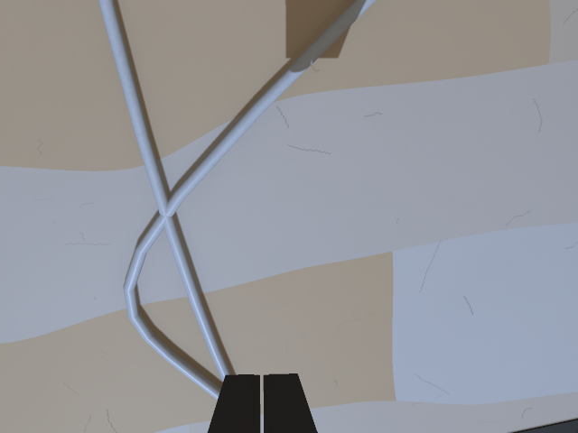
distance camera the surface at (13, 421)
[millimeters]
194
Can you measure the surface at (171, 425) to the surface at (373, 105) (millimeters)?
134
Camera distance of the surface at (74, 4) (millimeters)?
141
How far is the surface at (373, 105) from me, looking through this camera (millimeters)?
156
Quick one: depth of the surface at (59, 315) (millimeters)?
178
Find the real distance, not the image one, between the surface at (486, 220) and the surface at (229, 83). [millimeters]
90
